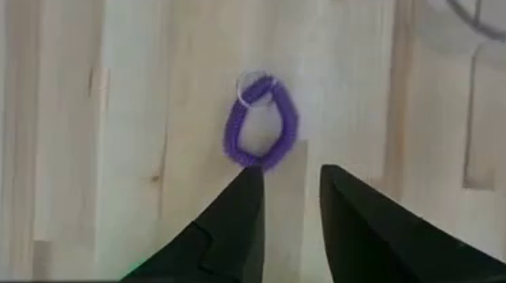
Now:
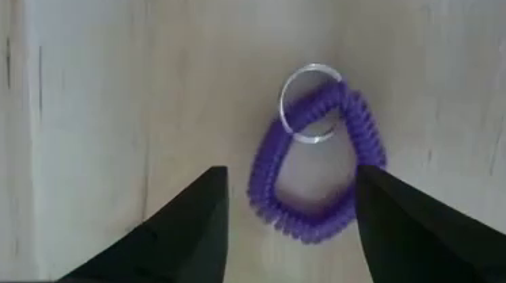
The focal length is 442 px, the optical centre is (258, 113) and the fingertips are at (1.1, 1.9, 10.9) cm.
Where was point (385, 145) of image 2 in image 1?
[298, 111]
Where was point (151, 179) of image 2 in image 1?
[168, 144]
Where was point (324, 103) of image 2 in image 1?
[262, 87]
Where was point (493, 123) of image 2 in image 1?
[355, 99]
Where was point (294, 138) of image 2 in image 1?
[247, 108]
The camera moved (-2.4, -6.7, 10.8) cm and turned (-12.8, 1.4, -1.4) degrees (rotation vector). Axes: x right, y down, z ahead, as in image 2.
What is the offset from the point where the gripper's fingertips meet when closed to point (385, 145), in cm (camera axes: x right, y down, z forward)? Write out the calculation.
Match in image 1: (298, 111)
Lens distortion: small
Without the rotation = (298, 111) rotated by (12.8, -1.4, 1.4) degrees = (289, 11)
Shift in y = 11 − 145 = -134 px
Pixels from centre = 11 − 113 = -102 px
Depth = (focal length × move down − pixels from centre × move ahead) / shift = (442 × (-6.7) − (-102) × 10.8) / (-134) = (-2961.4 − (-1101.6)) / (-134) = -1859.8 / (-134) = 13.9 cm
Right of the camera = (x − centre x) × depth / focal length = (385 − 258) × 13.9 / 442 = 4.0 cm
Down from the camera = (y − centre y) × depth / focal length = (145 − 113) × 13.9 / 442 = 1.0 cm
From the fingertips = (right, down, depth) − fingertips = (4.0, 1.0, 13.9) − (1.1, 1.9, 10.9) = (2.9, -0.9, 3.0) cm
Would the fingertips close on that exact spot? no
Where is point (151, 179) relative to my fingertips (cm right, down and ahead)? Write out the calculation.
Match in image 1: (168, 144)
Lens distortion: small
Without the rotation = (168, 144) rotated by (12.8, -1.4, 1.4) degrees = (156, 42)
Shift in y = 42 − 179 = -137 px
Pixels from centre = 42 − 113 = -71 px
Depth = (focal length × move down − pixels from centre × move ahead) / shift = (442 × (-6.7) − (-71) × 10.8) / (-137) = (-2961.4 − (-766.8)) / (-137) = -2194.6 / (-137) = 16.0 cm
Right of the camera = (x − centre x) × depth / focal length = (151 − 258) × 16.0 / 442 = -3.9 cm
Down from the camera = (y − centre y) × depth / focal length = (179 − 113) × 16.0 / 442 = 2.4 cm
From the fingertips = (right, down, depth) − fingertips = (-3.9, 2.4, 16.0) − (1.1, 1.9, 10.9) = (-5.0, 0.5, 5.1) cm
Would the fingertips close on that exact spot? no
